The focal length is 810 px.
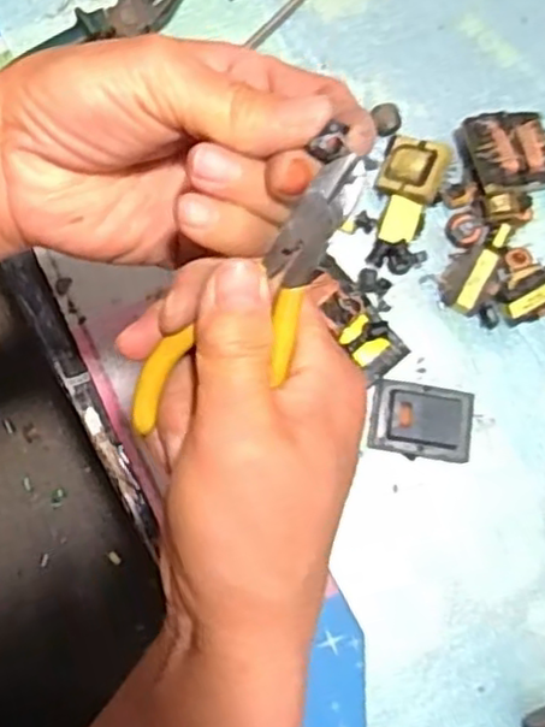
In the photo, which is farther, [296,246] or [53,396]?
[53,396]

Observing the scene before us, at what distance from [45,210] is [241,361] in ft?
0.271

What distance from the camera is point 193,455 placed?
0.232 metres

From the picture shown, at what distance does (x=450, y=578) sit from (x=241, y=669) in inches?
10.74

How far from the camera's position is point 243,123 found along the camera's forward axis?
23.7cm

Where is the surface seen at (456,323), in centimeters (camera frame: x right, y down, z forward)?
(11.2, -2.6, 51.6)

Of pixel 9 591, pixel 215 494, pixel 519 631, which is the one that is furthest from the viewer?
pixel 9 591

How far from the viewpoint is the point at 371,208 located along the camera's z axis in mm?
519

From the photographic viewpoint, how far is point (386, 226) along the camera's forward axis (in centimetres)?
51.5

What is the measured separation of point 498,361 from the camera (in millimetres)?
514

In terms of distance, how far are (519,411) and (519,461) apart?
0.030 m

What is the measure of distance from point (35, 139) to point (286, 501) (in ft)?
0.439

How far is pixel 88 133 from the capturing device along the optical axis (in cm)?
23.9

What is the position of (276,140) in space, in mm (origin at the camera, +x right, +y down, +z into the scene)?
(1, -66, 237)

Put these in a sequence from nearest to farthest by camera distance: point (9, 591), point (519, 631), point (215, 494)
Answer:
point (215, 494), point (519, 631), point (9, 591)

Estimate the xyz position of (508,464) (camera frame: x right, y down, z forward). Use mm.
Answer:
(136, 58, 502)

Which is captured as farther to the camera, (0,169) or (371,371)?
(371,371)

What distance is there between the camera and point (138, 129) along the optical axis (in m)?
0.239

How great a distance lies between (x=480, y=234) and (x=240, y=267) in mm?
317

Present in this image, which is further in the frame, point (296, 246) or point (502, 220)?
point (502, 220)

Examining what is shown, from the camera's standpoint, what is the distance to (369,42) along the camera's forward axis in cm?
54.0

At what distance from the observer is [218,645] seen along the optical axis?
0.240 meters

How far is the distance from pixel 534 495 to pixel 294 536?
30.4cm
